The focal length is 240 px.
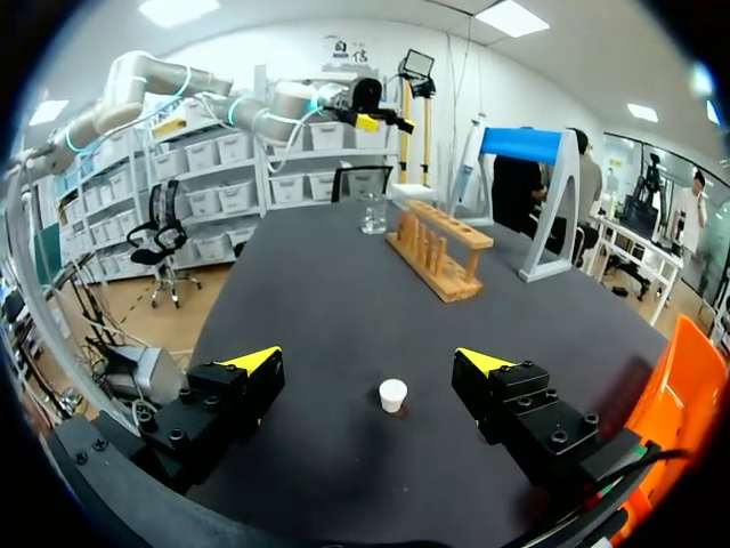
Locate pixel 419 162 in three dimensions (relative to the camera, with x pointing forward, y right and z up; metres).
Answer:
(2.416, 0.538, 1.143)

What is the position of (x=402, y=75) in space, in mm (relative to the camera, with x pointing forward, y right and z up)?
(1449, 255, 1514)

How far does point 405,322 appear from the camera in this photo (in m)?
0.28

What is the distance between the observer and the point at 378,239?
20.37 inches

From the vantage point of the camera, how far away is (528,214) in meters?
1.54

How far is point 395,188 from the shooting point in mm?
778

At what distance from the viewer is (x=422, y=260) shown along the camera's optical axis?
1.281 feet

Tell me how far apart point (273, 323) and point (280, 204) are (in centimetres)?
182.7

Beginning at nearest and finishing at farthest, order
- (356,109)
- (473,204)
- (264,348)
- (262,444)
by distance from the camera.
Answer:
(262,444), (264,348), (356,109), (473,204)

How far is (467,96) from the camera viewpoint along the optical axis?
7.151 feet

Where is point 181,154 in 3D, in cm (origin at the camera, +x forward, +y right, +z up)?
(143.6, -162.6, 97.7)

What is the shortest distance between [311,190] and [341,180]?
1.443ft

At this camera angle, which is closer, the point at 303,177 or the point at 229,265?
the point at 303,177

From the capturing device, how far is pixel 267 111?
1.554 ft

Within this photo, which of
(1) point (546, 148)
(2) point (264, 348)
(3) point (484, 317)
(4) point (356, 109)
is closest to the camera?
(2) point (264, 348)

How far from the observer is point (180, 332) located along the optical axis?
1.21m

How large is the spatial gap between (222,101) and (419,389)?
0.87 metres

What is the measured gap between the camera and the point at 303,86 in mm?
454

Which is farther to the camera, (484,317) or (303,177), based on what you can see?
(303,177)

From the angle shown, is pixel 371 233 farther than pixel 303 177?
No

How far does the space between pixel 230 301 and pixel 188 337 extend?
1.36 meters

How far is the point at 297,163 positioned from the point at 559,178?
224.7cm

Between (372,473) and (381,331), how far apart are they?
15.9cm
